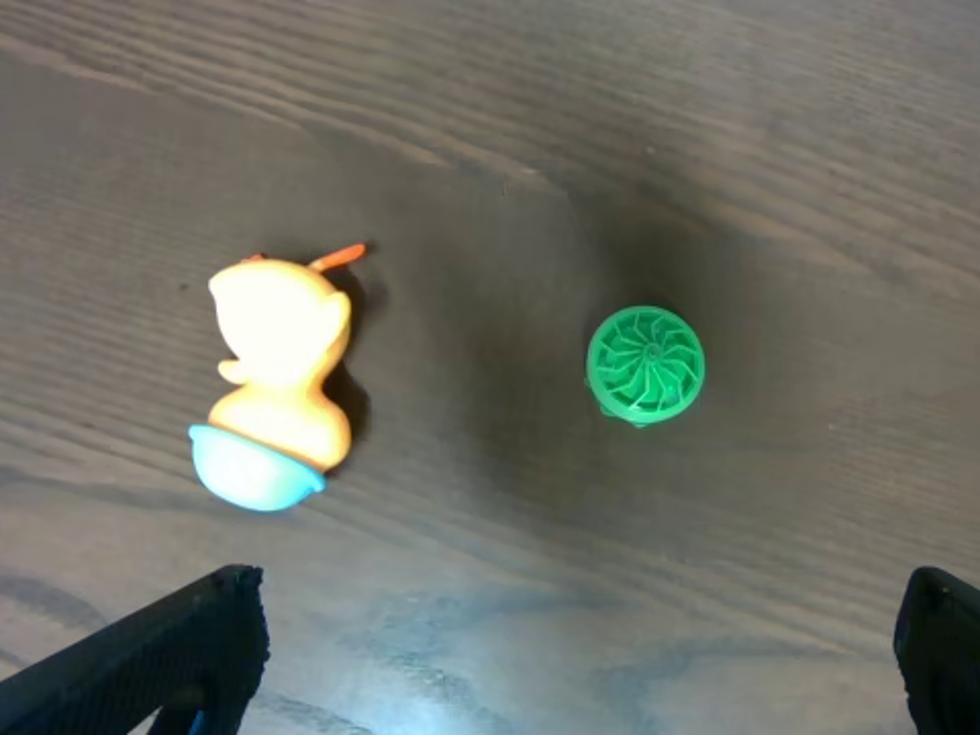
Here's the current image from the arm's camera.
Where in the image can you see the yellow duck toy? (Use 'missing' if it's out of view.) (278, 380)
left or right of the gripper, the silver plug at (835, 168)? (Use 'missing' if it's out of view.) missing
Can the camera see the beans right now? nope
